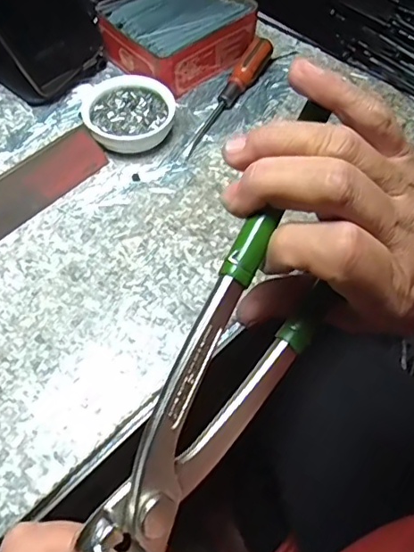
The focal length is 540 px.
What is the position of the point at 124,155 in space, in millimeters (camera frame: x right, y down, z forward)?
(-66, -98, 429)

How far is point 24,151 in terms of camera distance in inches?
16.98

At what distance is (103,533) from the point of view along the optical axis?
0.587 ft

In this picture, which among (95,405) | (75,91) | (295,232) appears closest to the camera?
(295,232)

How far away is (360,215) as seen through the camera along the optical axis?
0.607 feet

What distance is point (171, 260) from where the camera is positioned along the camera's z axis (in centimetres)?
38.2

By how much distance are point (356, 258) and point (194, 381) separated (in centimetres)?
6.9

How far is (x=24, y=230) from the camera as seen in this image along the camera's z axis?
1.290 ft

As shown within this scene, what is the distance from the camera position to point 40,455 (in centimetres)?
31.9

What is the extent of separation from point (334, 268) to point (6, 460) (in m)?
0.23

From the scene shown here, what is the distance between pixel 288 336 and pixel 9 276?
0.23 metres

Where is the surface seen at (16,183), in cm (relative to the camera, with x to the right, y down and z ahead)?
(-13.8, -6.8, 39.0)

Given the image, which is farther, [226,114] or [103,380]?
[226,114]

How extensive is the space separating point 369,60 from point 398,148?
12.85 inches

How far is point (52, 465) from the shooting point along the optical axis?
31.6 cm

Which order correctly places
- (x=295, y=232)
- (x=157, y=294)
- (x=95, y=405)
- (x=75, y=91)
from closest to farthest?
1. (x=295, y=232)
2. (x=95, y=405)
3. (x=157, y=294)
4. (x=75, y=91)

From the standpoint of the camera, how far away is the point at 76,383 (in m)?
0.34

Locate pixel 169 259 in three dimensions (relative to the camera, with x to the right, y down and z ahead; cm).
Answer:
(-2.6, -1.2, 38.3)

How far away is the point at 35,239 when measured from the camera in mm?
389

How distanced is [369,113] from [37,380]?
248 mm

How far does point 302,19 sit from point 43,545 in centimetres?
48.7

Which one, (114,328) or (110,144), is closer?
(114,328)
